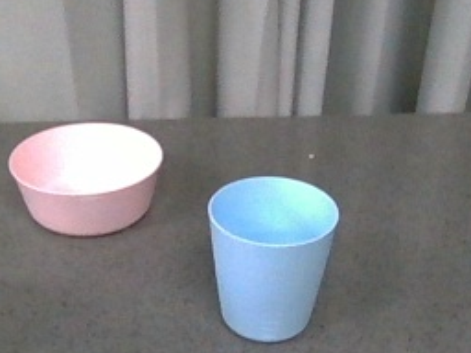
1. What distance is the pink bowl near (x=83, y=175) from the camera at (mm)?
about 629 mm
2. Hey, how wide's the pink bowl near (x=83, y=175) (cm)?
about 11.3 cm
